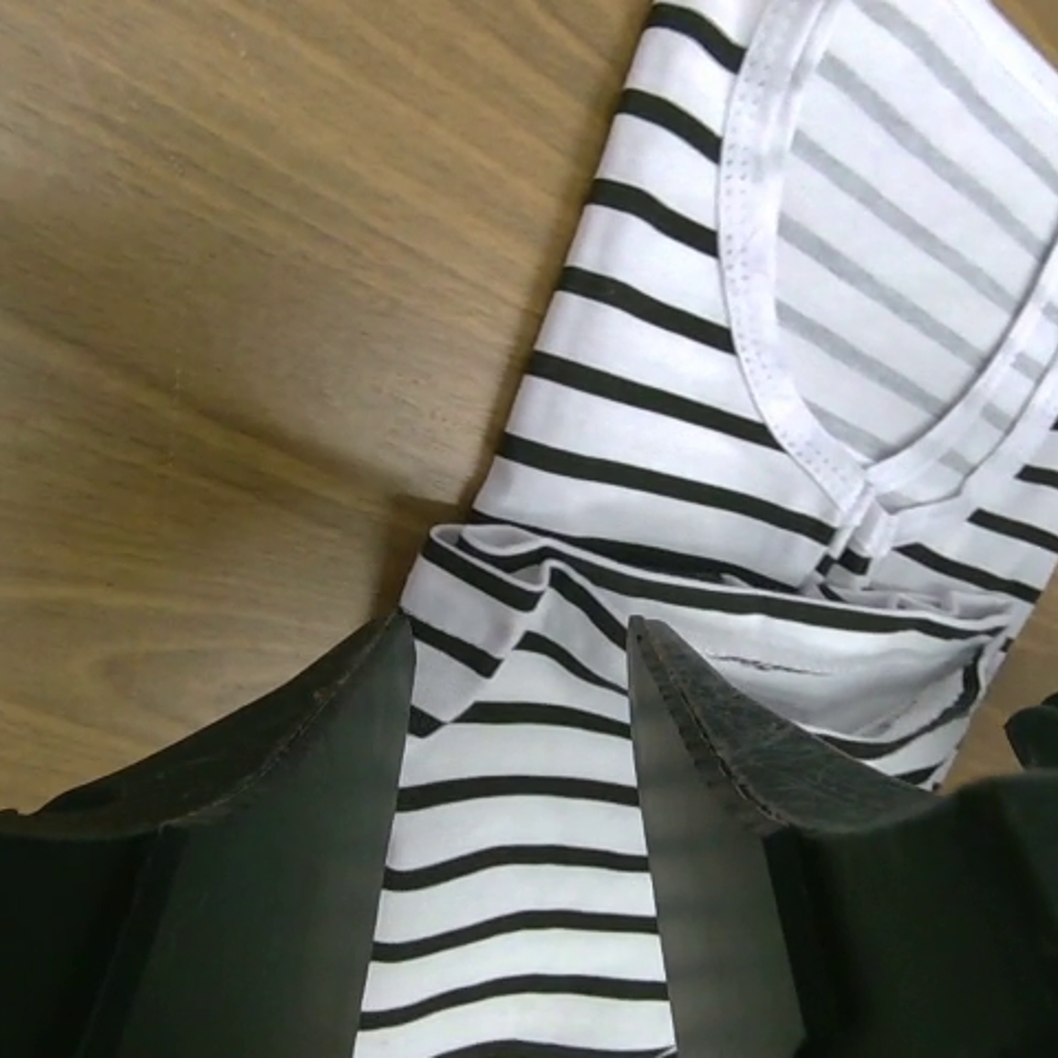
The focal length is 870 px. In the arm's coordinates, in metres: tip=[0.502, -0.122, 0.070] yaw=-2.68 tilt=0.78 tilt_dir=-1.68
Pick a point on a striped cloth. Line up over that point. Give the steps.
Striped cloth: pixel (862, 307)
Spot straight below the gripper: (430, 573)
Offset right in the picture ≈ 0.122 m
Offset up in the picture ≈ 0.056 m
Picture right, in the arm's axes = (cos(yaw), sin(yaw)) = (cos(-2.68), sin(-2.68)) = (-0.895, -0.445)
Picture up, in the arm's axes = (-sin(yaw), cos(yaw)) = (0.445, -0.895)
Move = offset right × picture right + offset up × picture up = 0.122 × (-0.895, -0.445) + 0.056 × (0.445, -0.895) = (-0.084, -0.104) m
Target = tip + move = (0.502, -0.122) + (-0.084, -0.104) = (0.418, -0.226) m
Distance to move = √((-0.084)² + (-0.104)²) = 0.134 m
Already lined up (within 0.02 m)? 0.134 ≥ 0.02, so no
